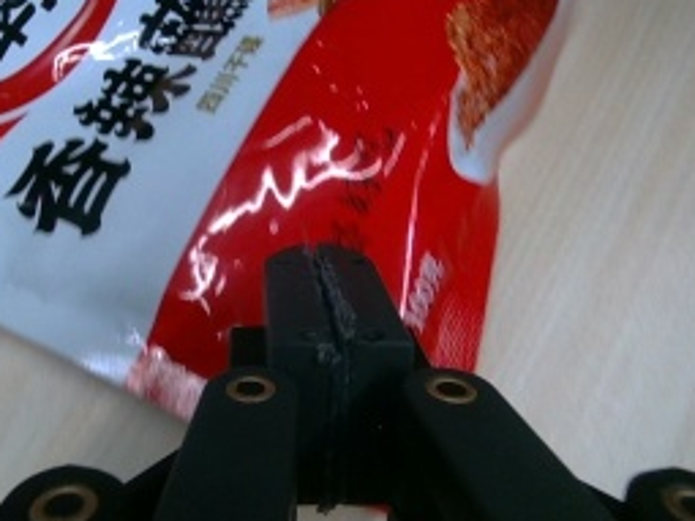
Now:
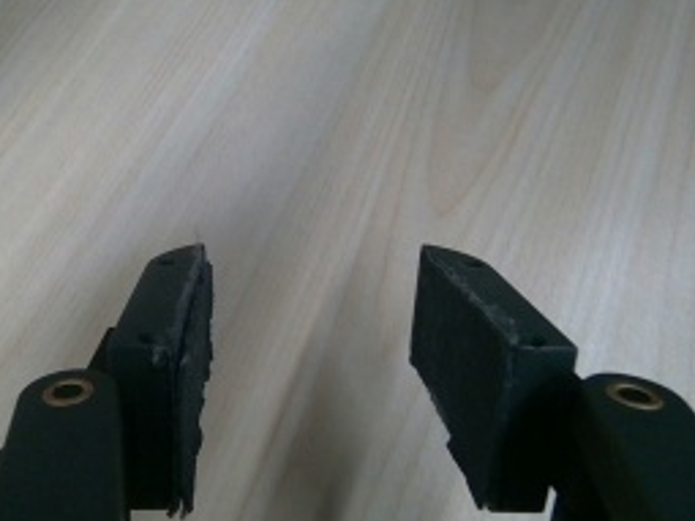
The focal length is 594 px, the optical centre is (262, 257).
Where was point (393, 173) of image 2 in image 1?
out of view
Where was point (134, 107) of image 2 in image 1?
hidden
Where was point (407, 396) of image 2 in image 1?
out of view
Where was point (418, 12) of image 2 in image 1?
out of view
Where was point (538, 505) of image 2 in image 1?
on the gripper
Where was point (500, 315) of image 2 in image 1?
on the gripper
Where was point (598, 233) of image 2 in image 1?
out of view
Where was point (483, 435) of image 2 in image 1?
on the gripper
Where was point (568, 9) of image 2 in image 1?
out of view
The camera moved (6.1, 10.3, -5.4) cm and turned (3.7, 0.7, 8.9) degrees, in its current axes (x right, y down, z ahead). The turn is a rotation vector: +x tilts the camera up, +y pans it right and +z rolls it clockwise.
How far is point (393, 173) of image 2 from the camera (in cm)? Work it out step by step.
In image 1: out of view, so can't triangulate
Depth: about 16.3 cm
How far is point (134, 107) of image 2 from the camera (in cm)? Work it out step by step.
In image 1: hidden, so can't triangulate
Depth: about 17.6 cm
